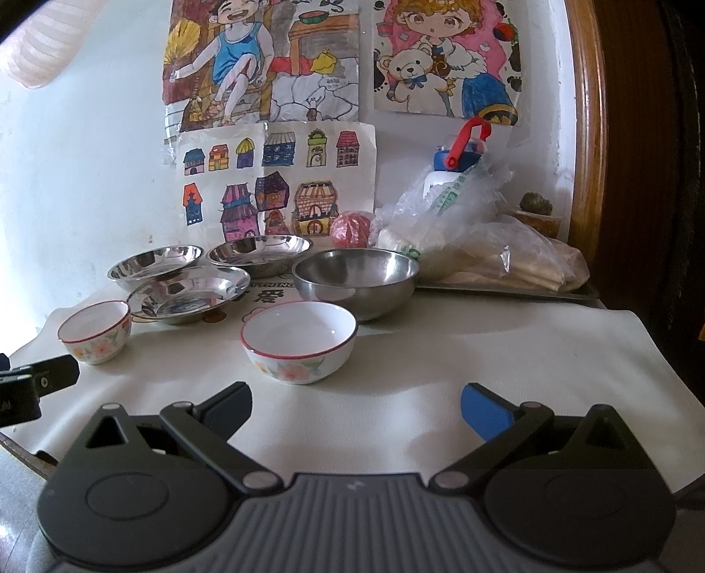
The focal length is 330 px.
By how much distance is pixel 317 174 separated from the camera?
1.685 feet

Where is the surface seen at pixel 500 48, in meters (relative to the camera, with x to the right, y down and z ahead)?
(0.249, -0.447, 0.395)

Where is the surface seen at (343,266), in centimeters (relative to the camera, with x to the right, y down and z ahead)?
(-1.5, -4.3, 35.5)

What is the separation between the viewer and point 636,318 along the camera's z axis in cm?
27.4

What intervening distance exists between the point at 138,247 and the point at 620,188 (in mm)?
895

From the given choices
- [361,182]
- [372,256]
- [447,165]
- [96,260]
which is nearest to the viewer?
[372,256]

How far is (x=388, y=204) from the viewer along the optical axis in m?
0.496

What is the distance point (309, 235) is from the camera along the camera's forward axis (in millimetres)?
550

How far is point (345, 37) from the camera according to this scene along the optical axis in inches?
16.02

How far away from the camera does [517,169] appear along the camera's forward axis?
490 mm

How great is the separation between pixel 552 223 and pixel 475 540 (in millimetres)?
500

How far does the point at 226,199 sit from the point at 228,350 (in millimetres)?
366

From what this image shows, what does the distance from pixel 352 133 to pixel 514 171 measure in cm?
28.7

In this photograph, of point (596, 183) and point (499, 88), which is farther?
point (499, 88)

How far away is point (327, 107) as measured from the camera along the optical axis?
0.464 meters

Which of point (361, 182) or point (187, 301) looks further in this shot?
point (361, 182)

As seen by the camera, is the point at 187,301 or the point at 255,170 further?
the point at 255,170

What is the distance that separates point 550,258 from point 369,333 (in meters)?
0.233

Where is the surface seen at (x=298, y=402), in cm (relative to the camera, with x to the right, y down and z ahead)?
(-4.0, 6.6, 21.4)

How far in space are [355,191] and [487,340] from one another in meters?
0.353

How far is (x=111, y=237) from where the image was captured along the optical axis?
0.567m

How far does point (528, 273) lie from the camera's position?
345mm

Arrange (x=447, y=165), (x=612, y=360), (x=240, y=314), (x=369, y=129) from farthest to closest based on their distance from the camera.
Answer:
(x=369, y=129) > (x=447, y=165) > (x=240, y=314) > (x=612, y=360)
